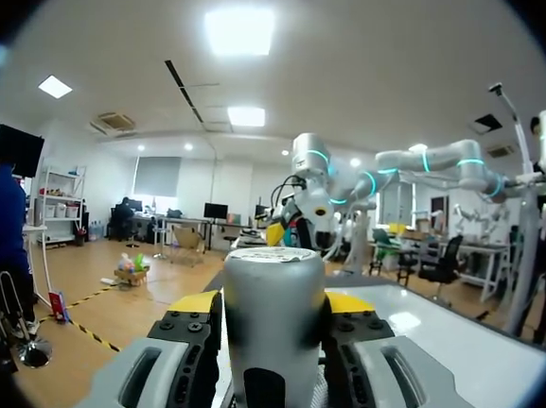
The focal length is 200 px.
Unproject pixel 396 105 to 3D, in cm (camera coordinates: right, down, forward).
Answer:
(171.9, -140.3, 217.7)

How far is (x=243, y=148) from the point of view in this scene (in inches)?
176.95

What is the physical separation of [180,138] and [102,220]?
2.937 m

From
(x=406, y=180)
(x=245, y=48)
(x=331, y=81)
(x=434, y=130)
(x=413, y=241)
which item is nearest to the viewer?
(x=245, y=48)

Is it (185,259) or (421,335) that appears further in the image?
(185,259)

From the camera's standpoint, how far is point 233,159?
5.204 m

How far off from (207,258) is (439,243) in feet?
15.709

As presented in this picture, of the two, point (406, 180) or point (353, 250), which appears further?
point (406, 180)

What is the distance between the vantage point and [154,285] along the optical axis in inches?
81.26

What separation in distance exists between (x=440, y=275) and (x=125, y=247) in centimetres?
544.1

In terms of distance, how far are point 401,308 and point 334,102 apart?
276.4cm

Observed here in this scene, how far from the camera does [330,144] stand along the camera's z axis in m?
4.021

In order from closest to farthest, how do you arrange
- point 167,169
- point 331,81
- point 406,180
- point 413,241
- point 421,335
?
point 421,335 < point 331,81 < point 413,241 < point 406,180 < point 167,169

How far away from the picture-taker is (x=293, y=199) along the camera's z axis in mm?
423

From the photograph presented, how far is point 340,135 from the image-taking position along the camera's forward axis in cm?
355.0

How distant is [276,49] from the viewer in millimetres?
1587

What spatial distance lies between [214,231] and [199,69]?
12.693ft

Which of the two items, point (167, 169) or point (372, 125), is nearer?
point (372, 125)

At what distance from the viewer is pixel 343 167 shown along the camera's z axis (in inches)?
21.24

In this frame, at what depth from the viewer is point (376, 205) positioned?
201.4 centimetres

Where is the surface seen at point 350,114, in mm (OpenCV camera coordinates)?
(1204, -1402, 2742)

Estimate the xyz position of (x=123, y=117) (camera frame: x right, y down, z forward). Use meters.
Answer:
(-2.831, -1.661, 2.750)

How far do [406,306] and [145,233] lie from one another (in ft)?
17.576
